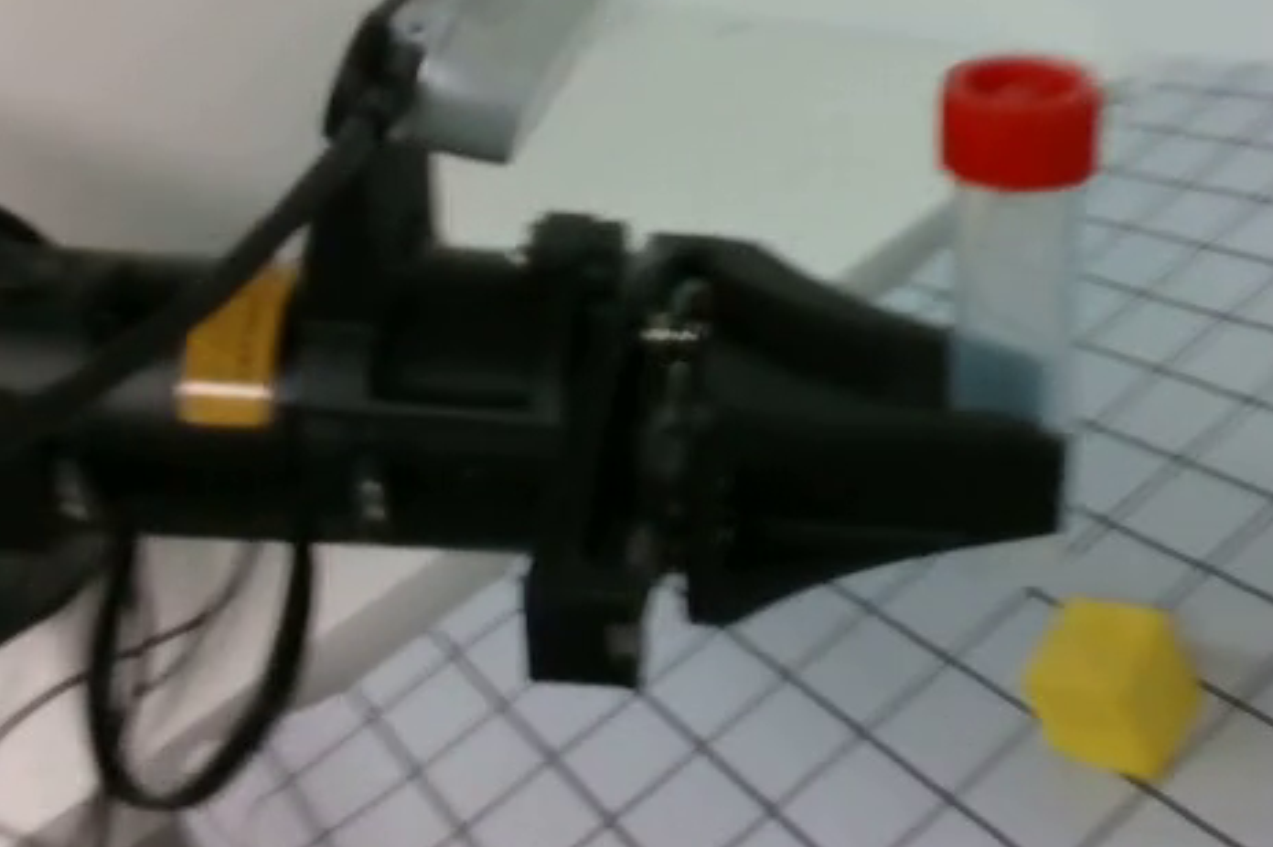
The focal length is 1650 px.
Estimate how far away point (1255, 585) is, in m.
0.520
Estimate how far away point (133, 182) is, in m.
1.323
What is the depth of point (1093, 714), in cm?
46.4
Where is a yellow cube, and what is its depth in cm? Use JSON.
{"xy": [1112, 683], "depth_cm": 45.7}
